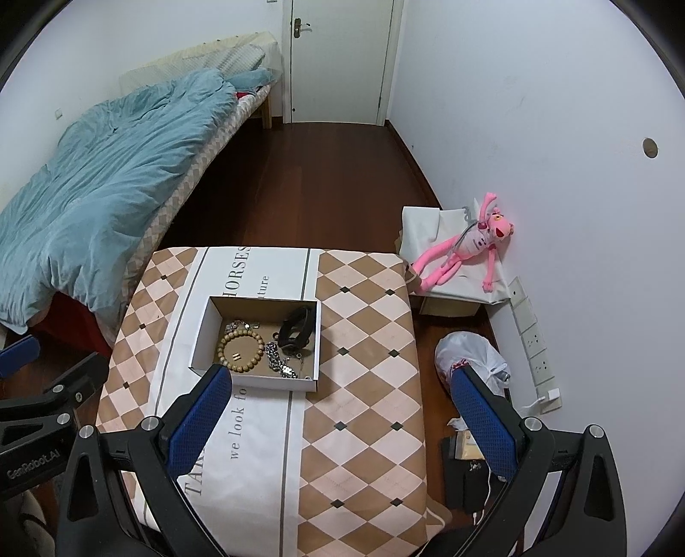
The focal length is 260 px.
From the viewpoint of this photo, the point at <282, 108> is 192 cm away.
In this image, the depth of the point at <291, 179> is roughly 149 cm.
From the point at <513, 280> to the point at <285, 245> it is 95 cm.
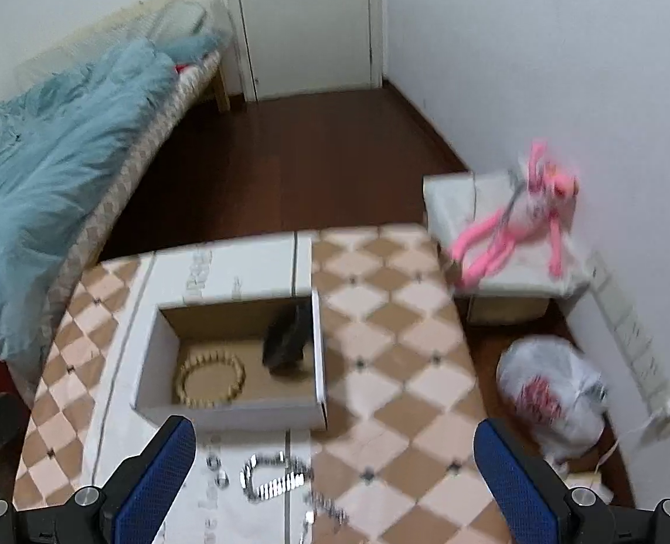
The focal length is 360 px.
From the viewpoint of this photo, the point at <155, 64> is 117 cm away.
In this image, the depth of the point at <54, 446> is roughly 31 cm.
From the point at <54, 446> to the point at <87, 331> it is 18 cm.
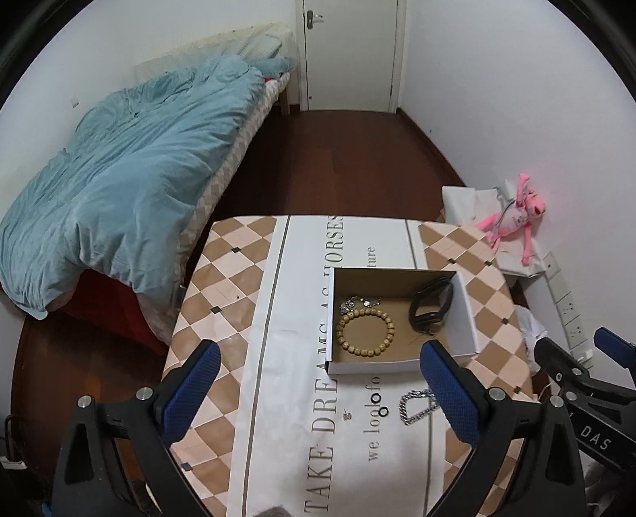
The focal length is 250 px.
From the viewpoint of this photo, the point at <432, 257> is 41 cm away.
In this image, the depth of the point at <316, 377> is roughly 29 cm.
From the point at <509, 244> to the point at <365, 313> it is 80 cm.
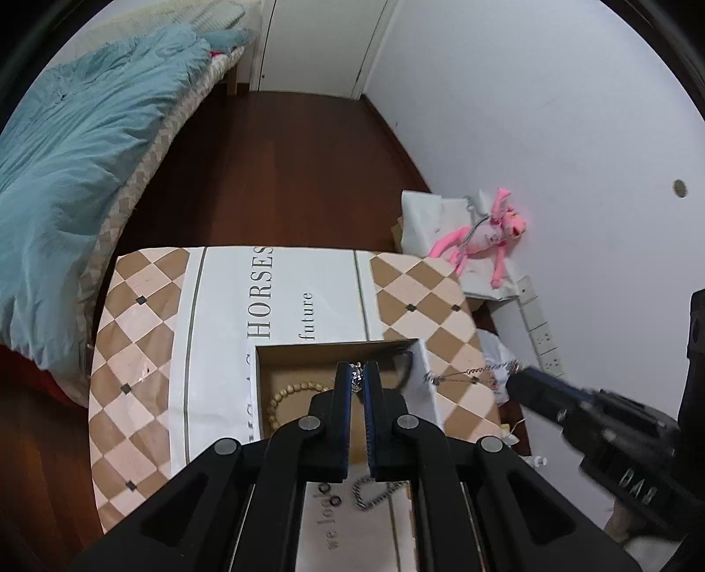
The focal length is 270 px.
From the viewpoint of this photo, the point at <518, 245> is 79 cm away.
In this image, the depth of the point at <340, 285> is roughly 38 cm.
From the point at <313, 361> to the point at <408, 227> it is 73 cm.
